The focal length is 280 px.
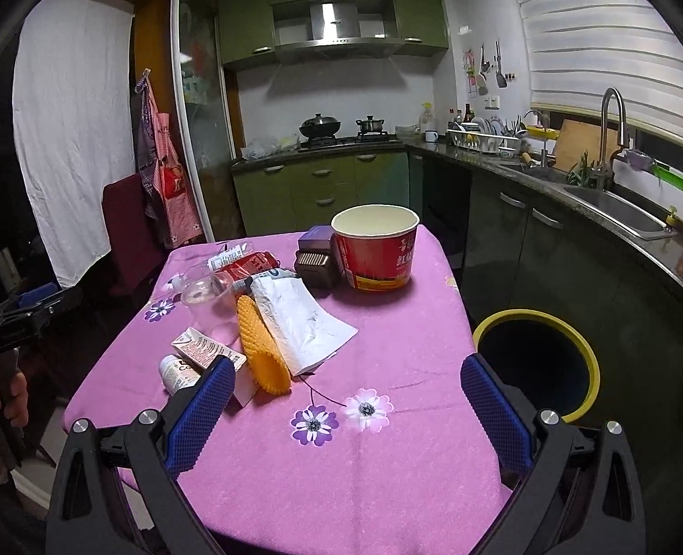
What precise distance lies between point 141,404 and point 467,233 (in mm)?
1325

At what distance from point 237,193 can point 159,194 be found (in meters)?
0.76

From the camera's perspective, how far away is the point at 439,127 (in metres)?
2.12

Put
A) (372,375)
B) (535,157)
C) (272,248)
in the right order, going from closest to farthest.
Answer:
(372,375), (272,248), (535,157)

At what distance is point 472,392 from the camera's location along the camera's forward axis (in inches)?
3.77

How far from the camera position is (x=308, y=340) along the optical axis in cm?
34.2

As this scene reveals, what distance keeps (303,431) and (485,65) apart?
223.3 cm

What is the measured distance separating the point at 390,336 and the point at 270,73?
2.50 m

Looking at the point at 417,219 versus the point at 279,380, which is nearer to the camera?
the point at 279,380

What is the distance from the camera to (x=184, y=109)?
1063mm

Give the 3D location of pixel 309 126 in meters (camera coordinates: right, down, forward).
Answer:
(-0.241, -1.144, 1.860)

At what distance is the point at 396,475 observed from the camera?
0.20m

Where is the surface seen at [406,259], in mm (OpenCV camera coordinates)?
(99, -28, 413)

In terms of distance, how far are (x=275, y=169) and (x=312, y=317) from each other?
1722 mm

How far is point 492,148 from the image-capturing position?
125.0 centimetres

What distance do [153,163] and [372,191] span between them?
1.48 m

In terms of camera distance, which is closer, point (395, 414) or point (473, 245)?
point (395, 414)

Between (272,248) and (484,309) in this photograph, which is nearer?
(272,248)

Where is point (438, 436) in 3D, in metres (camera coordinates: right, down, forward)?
(0.093, 0.154, 0.224)

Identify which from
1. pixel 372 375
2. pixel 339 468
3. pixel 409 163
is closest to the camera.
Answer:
pixel 339 468

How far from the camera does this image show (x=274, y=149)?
1982 millimetres

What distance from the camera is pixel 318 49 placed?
154.0cm

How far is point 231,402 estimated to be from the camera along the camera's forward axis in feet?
0.93
